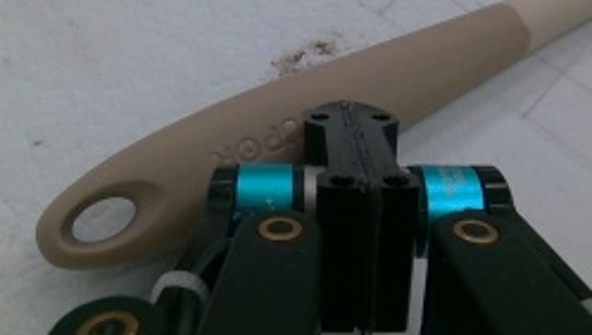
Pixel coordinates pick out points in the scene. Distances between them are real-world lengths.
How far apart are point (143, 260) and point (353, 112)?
0.045 meters

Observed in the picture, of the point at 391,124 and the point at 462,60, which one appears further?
the point at 462,60

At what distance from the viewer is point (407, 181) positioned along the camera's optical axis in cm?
7.4

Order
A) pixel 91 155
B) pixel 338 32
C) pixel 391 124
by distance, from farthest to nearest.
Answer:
1. pixel 338 32
2. pixel 91 155
3. pixel 391 124

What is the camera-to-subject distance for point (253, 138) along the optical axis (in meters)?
0.093

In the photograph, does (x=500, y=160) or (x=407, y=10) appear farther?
(x=407, y=10)

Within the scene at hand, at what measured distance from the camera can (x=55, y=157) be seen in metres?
0.116

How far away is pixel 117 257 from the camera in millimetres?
89

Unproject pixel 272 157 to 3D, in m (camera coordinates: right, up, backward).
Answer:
(-0.004, 0.002, -0.094)

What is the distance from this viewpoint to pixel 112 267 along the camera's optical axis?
90 mm

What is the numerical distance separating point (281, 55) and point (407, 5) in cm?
4.1

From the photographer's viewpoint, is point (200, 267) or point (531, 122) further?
point (531, 122)

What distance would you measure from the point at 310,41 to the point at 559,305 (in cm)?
9.7

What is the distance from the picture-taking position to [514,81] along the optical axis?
0.439ft

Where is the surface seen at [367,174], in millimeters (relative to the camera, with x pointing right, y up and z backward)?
(10, -1, -76)

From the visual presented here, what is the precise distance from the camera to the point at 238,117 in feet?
0.308

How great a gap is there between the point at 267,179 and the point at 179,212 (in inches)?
0.72

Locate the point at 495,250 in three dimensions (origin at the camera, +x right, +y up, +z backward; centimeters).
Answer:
(2.5, -1.0, -6.5)

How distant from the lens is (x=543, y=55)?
5.45 inches

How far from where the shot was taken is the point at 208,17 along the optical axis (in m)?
0.138

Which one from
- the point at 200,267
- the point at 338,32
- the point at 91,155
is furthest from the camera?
the point at 338,32

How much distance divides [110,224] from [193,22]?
5.9 cm

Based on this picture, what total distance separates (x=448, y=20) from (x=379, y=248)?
92 millimetres
